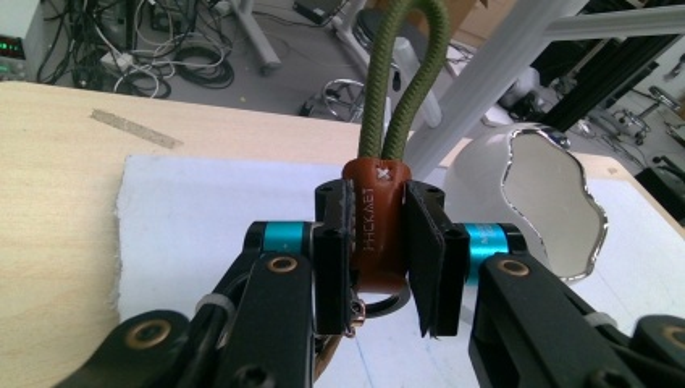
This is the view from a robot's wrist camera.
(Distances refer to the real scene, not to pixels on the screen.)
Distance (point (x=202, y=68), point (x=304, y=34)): 0.74 m
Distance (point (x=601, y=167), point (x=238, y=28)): 1.55 m
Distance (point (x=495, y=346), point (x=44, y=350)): 0.21 m
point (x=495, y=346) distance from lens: 0.07 m
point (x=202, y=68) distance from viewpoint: 1.33 m
